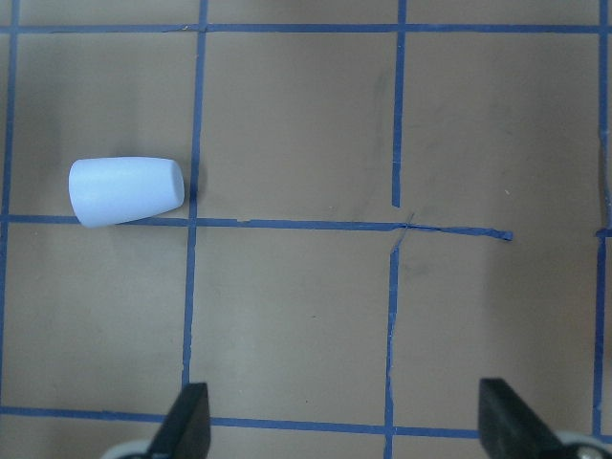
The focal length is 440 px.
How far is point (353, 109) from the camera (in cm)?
52.9
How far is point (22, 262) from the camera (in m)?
0.548
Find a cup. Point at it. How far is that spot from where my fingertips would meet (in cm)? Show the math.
Where the fingertips would meet: at (341, 390), depth ≈ 16.0 cm
Cup: at (113, 190), depth ≈ 47.1 cm
Ahead = object depth - fingertip depth = 47.1 - 16.0 = 31.1 cm
Right of the fingertips ≈ -21.8 cm
Down from the fingertips ≈ -10.0 cm
Straight-line distance = sqrt(ahead^2 + right^2 + down^2) = sqrt(31.1^2 + (-21.8)^2 + (-10.0)^2) = 39.3 cm
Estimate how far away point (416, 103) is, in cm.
52.4
